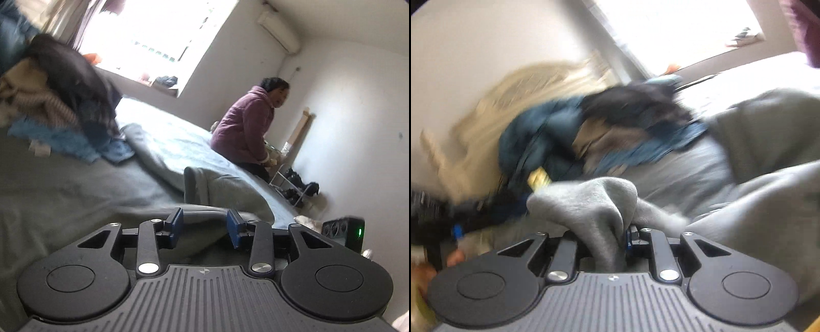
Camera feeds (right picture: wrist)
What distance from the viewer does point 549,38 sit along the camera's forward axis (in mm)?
1454

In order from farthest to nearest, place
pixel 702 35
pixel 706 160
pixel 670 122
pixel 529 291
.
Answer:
pixel 702 35 → pixel 670 122 → pixel 706 160 → pixel 529 291

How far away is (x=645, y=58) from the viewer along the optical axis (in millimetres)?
2000

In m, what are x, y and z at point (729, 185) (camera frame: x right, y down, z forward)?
(0.209, 0.018, 0.302)

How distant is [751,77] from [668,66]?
1.62 m

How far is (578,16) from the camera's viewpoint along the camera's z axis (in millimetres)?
1759

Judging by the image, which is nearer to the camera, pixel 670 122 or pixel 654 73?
pixel 670 122

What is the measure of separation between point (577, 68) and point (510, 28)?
2.737 ft

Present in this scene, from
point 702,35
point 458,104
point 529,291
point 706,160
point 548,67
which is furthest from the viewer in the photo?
point 702,35

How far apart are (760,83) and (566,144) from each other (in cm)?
97.9

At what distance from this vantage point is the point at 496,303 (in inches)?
1.47

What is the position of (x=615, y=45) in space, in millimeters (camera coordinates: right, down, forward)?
(13, -1575, 1925)

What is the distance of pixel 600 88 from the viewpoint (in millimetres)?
1827

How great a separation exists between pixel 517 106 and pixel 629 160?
1054 mm

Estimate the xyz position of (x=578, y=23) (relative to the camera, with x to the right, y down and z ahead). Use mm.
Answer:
(-438, -1842, 1740)

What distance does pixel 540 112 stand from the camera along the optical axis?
1.15m

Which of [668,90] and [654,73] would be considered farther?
[654,73]

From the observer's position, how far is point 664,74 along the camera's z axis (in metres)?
2.12

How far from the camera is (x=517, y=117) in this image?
113.7cm

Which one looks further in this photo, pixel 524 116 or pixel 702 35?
pixel 702 35

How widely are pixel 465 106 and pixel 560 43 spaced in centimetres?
113.9

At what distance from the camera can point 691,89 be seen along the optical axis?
3.837ft

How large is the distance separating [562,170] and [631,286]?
858 millimetres
